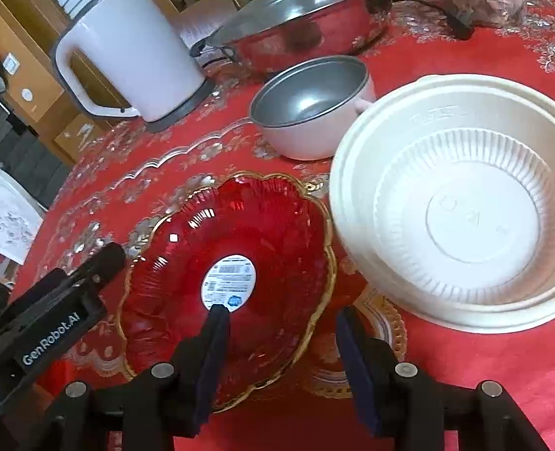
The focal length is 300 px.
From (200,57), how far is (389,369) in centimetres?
71.5

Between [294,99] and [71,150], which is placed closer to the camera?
[294,99]

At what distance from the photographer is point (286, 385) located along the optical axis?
0.144 m

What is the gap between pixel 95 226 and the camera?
0.368 meters

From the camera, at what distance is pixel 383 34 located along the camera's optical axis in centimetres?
32.1

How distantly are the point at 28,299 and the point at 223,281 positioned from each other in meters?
0.156

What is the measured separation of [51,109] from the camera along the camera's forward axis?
3.060 ft

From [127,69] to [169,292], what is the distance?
0.347m

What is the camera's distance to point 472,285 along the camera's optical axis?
0.414 feet

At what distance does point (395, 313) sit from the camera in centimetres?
14.1

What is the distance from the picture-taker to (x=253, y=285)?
0.620 ft

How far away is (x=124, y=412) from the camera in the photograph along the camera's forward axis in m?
0.060

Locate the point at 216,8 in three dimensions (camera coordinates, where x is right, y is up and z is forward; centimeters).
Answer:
(-19.1, 68.2, 75.6)

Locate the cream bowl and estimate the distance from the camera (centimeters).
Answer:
[473, 201], 14.8 centimeters

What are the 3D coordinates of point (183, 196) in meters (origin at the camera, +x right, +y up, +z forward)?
(-0.094, 0.029, 0.292)

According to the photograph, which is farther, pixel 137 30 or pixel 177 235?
pixel 137 30

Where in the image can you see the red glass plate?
(272, 230)

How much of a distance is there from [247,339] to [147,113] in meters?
0.407

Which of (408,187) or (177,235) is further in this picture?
(177,235)
